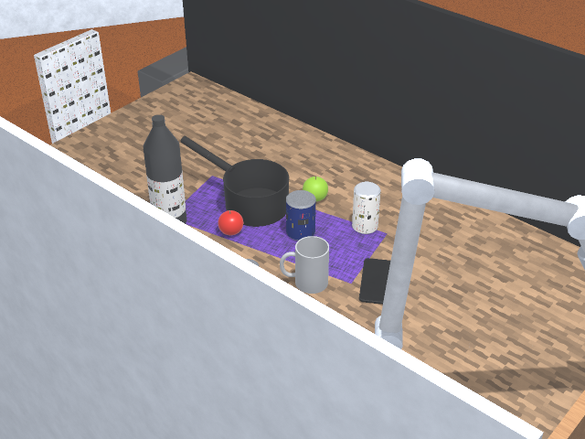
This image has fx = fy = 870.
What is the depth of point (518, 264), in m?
2.12
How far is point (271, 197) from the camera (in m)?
2.18
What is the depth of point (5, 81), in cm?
459.1
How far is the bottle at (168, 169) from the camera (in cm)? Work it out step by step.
Actual span ≈ 8.6 cm
Edge pixels: (146, 171), (181, 168)
Span in pixels = √((181 − 146)² + (171 − 168)²) = 35 px
Distance from the camera = focal length × actual span ÷ span in pixels = 870 × 8.6 ÷ 35 = 213.8 cm
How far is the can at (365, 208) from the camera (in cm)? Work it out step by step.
Actual span ≈ 13.2 cm
Edge pixels: (364, 233), (367, 182)
Span in pixels = √((367 − 364)² + (233 − 182)²) = 51 px
Distance from the camera = focal length × actual span ÷ span in pixels = 870 × 13.2 ÷ 51 = 225.2 cm
